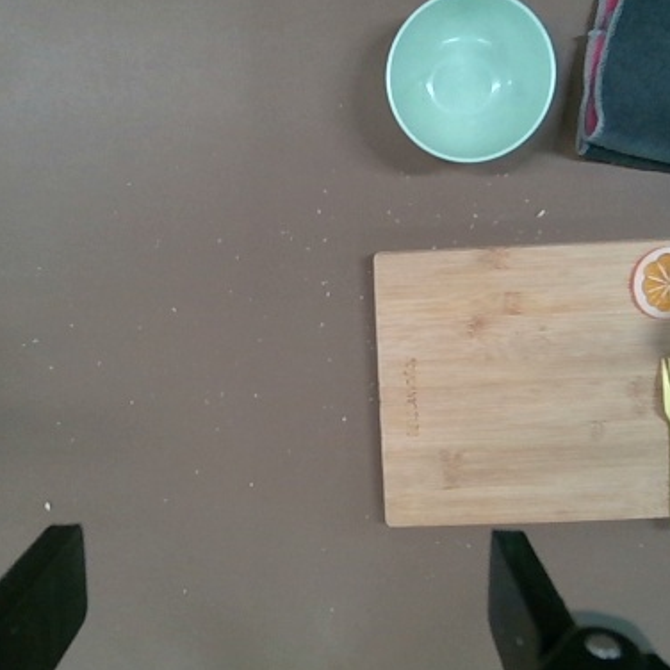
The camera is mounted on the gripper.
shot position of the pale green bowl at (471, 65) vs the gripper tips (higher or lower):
higher
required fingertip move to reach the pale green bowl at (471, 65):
right: 11.4cm, up: 19.1cm, forward: 37.9cm
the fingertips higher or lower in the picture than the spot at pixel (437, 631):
higher
